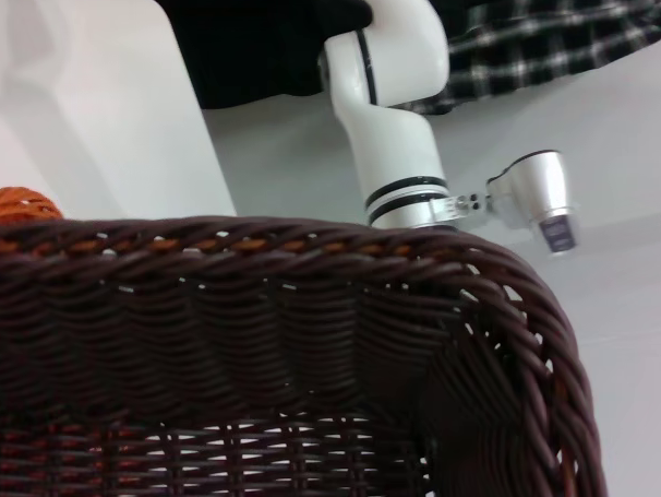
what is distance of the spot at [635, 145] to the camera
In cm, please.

107.4

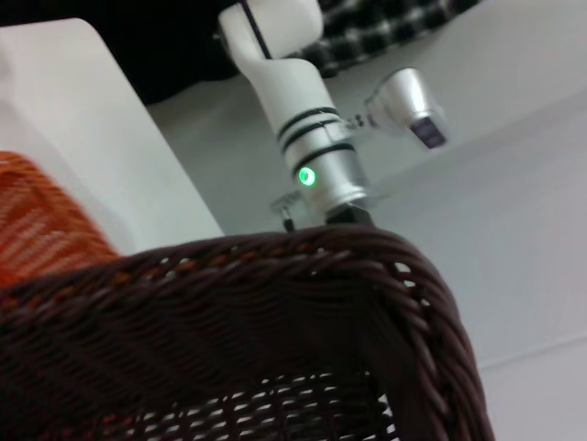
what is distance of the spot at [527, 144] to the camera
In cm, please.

117.2

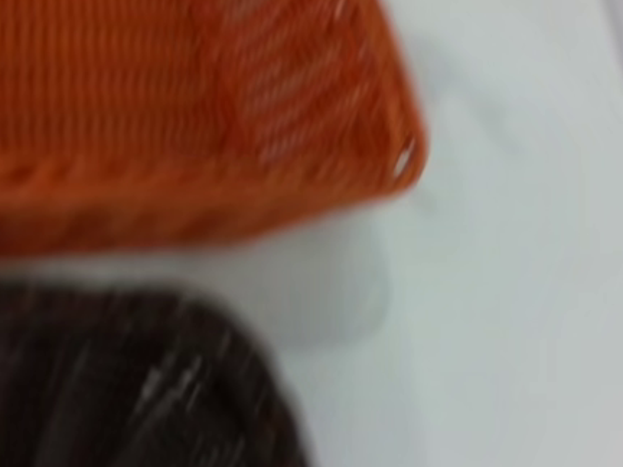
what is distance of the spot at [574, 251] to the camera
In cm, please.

46.5

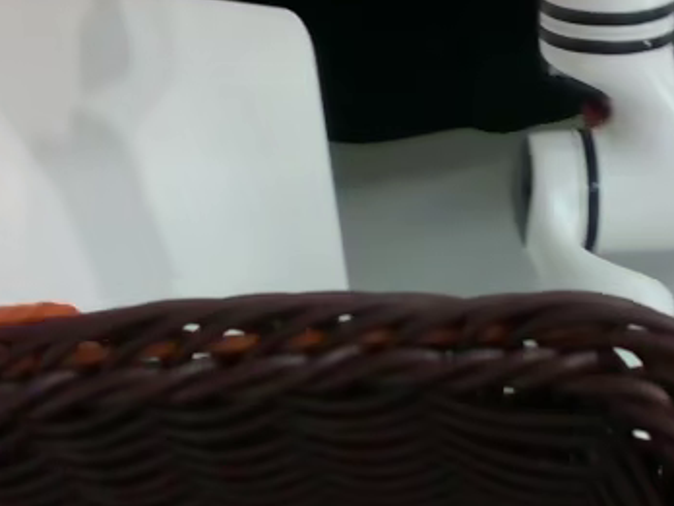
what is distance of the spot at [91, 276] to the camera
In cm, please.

60.1

